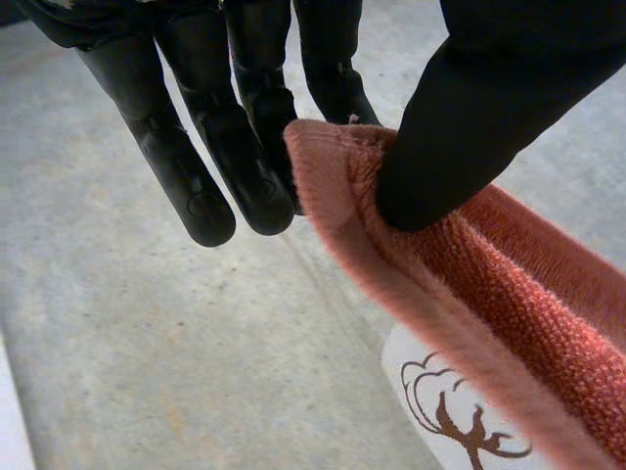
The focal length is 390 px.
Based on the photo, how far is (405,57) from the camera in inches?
42.33

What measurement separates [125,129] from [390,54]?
736 mm

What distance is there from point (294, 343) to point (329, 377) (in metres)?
0.089

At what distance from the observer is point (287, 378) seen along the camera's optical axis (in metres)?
0.701

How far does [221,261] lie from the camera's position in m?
0.796

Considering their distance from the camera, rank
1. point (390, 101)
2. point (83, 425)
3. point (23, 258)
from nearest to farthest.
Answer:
point (83, 425)
point (23, 258)
point (390, 101)

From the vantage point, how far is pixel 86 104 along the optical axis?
3.142ft

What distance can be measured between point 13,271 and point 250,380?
0.535 metres

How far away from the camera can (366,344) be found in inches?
28.87

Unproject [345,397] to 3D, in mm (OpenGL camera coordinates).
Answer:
(57, -286, -691)

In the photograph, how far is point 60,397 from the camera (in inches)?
26.59

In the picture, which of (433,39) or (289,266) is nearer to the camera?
(289,266)

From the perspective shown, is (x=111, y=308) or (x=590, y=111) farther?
(x=590, y=111)

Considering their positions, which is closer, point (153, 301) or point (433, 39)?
point (153, 301)

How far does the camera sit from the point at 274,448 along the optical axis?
2.135 ft

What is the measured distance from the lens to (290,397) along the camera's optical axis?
27.08 inches

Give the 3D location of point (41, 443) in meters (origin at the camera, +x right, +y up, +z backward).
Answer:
(-0.460, -0.346, -0.644)

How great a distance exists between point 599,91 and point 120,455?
1.409 metres

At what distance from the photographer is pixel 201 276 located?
2.562 feet

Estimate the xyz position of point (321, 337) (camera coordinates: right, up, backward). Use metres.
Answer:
(0.014, -0.190, -0.736)

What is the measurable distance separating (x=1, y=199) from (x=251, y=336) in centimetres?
64.0

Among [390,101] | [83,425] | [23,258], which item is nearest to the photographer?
[83,425]

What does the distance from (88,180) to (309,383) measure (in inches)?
26.09
